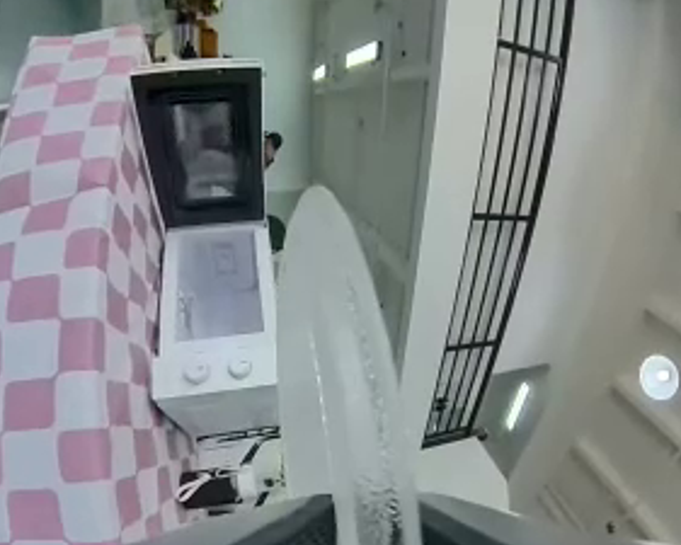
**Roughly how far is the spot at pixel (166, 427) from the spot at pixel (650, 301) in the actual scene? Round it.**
533 cm.

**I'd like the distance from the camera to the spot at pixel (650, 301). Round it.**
378 cm.

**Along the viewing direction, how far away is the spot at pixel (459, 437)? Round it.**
438 cm.

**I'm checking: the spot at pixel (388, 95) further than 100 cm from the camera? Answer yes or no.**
Yes.

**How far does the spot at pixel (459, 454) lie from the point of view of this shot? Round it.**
403 cm.

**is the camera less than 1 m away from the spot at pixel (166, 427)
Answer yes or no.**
Yes.

